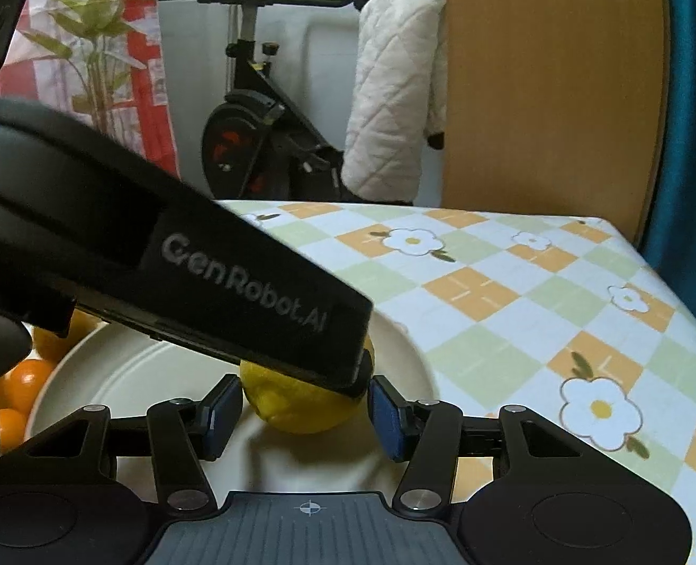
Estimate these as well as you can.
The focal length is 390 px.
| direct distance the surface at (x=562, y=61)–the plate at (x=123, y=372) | 56.0 centimetres |
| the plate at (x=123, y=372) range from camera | 19.7 centimetres |
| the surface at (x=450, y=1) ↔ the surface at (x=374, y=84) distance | 27.1 centimetres |
